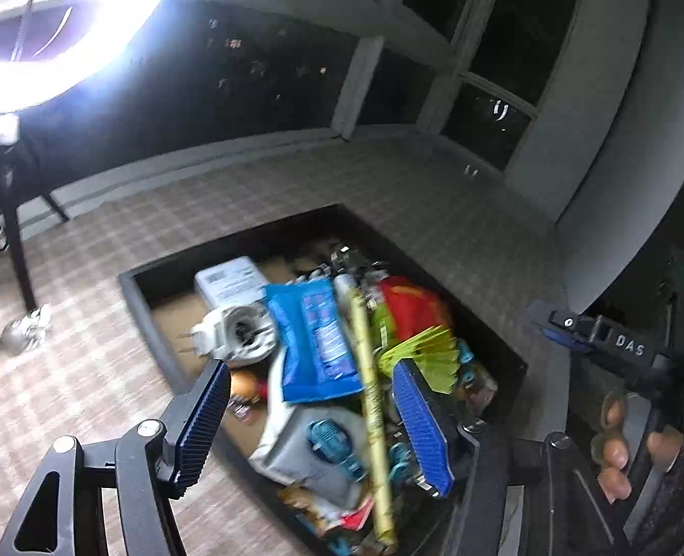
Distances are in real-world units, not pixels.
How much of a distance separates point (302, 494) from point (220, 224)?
35.5 cm

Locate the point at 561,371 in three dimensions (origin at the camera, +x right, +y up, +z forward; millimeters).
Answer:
(385, -160, 436)

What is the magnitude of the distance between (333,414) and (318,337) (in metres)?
0.07

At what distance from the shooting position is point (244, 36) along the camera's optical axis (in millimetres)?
421

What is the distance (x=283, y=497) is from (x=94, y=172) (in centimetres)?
50.3

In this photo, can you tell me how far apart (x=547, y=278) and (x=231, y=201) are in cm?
72.2

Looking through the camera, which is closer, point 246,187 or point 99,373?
point 99,373

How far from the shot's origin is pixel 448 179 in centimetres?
88.5

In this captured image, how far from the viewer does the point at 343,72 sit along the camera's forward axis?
2.309ft

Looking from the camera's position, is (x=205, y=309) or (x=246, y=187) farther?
(x=246, y=187)

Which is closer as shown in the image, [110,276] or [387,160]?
[110,276]

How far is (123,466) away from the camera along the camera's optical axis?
4.9cm

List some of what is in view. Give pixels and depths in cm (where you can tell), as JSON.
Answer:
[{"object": "beige plaid cloth", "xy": [124, 395], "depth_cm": 21.4}, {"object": "black tray-like container", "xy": [236, 244], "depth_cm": 34.5}, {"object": "crumpled silvery wrapper", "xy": [24, 331]}]

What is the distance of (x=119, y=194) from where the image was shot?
386 mm

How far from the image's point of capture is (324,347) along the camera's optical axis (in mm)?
265

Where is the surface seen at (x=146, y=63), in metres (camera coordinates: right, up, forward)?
(-0.282, 0.324, 0.322)

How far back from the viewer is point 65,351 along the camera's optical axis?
8.30 inches

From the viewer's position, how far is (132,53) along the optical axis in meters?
0.29
